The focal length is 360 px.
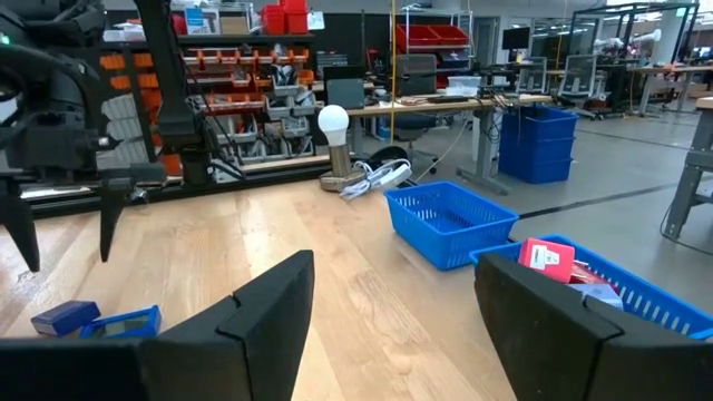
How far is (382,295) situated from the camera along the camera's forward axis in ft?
1.289

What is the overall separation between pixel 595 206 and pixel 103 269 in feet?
9.619

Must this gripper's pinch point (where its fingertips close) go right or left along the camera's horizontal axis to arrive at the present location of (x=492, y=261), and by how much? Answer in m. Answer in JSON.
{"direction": "right", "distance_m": 0.024}

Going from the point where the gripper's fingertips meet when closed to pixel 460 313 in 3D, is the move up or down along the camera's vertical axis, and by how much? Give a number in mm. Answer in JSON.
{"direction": "down", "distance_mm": 93}

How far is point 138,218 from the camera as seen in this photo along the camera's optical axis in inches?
23.86

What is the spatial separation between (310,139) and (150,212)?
5.958ft

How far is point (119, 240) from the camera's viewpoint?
534 mm

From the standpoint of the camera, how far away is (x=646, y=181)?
2.967 meters

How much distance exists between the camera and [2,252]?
0.502 meters

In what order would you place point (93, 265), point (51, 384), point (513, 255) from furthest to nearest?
point (93, 265), point (513, 255), point (51, 384)

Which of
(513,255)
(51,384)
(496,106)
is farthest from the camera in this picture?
(496,106)

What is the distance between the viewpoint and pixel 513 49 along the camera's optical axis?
442.8 centimetres

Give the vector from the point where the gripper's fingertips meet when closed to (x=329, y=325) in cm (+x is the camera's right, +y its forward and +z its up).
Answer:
(-3.8, 23.8, -10.1)

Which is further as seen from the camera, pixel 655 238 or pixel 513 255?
pixel 655 238

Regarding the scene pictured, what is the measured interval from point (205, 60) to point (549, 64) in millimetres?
4320

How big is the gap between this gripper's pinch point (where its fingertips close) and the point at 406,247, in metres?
0.386

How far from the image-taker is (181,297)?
0.398 meters

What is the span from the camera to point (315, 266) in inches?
17.79

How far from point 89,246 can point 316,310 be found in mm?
378

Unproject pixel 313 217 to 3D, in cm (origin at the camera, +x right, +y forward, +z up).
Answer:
(-7.3, 59.5, -2.5)

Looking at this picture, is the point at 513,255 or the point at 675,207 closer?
the point at 513,255

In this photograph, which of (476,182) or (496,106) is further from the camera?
(476,182)

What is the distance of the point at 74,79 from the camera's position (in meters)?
0.342

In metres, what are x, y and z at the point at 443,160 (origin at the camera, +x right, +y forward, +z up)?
(0.860, 3.593, 0.413)

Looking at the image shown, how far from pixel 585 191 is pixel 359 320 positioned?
306.2 cm

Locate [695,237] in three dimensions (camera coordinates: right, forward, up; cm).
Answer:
(200.9, 211.9, -21.1)

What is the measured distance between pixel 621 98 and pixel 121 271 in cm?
593.3
